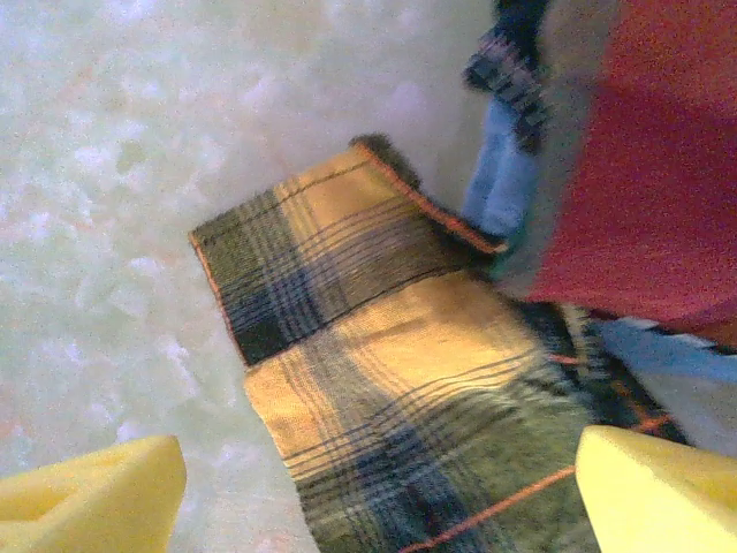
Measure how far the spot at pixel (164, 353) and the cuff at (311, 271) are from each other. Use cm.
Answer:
roughly 6.8 cm
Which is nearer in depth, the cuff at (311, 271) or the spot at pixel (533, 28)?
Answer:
the spot at pixel (533, 28)
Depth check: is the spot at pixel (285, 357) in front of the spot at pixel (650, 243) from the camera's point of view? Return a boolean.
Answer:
false
